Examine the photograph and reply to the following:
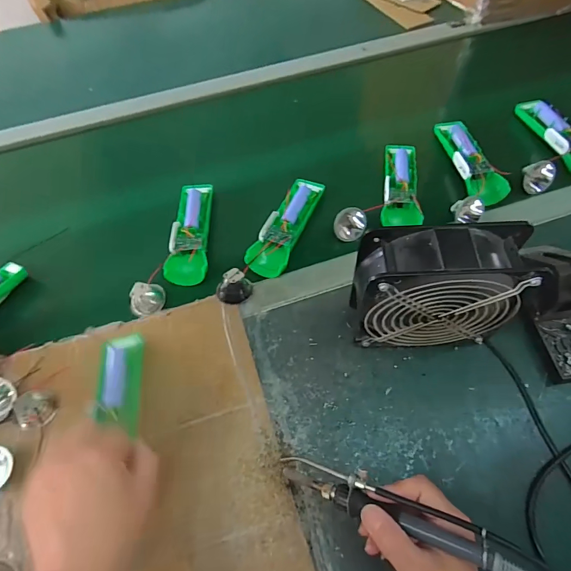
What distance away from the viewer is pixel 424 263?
12.11 inches

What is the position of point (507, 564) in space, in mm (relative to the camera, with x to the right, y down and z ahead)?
(143, 180, 242)

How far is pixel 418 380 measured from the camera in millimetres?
403

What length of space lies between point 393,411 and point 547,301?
193 mm

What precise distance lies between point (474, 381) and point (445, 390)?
0.103 feet

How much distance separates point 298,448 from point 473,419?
17.6 centimetres

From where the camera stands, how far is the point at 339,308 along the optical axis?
1.470ft

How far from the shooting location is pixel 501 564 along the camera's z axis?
243 mm

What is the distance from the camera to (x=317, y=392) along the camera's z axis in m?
0.405

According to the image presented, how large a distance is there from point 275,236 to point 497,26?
0.523 m

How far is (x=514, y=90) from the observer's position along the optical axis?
723 mm

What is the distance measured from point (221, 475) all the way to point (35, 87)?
3.009ft

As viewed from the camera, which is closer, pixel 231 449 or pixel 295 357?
pixel 231 449

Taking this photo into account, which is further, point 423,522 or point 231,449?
point 231,449

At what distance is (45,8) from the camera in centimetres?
77.1

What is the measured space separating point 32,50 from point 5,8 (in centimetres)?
160.4

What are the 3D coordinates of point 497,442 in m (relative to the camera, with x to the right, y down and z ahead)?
(0.204, 0.151, 0.364)

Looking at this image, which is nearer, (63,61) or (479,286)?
(479,286)

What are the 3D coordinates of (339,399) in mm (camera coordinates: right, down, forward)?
(57, 119, 400)

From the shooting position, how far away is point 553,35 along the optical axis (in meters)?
0.710

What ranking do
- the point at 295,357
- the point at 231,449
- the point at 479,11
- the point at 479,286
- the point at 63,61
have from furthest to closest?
the point at 63,61 → the point at 479,11 → the point at 295,357 → the point at 231,449 → the point at 479,286

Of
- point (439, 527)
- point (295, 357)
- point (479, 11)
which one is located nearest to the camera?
point (439, 527)

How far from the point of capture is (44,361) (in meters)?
0.429
